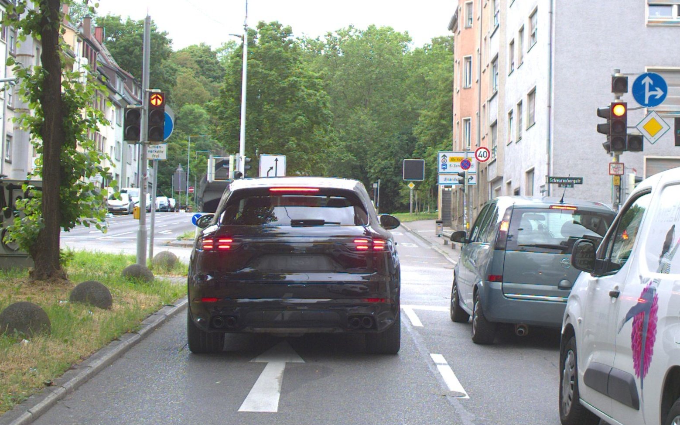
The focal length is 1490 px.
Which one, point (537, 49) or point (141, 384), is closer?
point (141, 384)

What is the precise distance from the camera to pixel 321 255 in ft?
43.0

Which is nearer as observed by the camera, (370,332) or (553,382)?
(553,382)

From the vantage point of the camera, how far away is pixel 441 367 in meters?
13.3

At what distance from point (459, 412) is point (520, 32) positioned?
49867 mm

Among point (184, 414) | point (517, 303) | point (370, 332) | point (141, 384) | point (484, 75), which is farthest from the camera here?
point (484, 75)

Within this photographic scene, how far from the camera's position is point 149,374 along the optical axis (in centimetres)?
1277

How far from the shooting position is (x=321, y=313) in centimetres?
1309

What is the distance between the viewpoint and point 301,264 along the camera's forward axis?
13.2 m

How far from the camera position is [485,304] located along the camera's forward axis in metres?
16.0

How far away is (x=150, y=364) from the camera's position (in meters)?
13.1

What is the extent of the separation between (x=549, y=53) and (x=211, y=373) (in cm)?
3890

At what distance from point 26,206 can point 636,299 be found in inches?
571

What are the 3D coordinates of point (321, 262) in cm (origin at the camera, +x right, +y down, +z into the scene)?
(-16, 44, 1315)

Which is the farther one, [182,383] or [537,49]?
[537,49]

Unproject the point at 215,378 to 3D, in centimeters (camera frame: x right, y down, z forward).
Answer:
(-103, 136, 1233)

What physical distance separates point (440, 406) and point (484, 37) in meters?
63.8

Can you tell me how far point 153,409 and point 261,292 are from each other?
283cm

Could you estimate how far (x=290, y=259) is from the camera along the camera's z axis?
43.4ft

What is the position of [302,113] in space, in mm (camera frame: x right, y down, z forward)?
(-1784, -4625, 70435)

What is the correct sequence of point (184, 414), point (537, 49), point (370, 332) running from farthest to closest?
point (537, 49) > point (370, 332) > point (184, 414)

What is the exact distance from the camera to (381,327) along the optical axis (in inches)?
525

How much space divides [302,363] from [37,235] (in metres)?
9.04
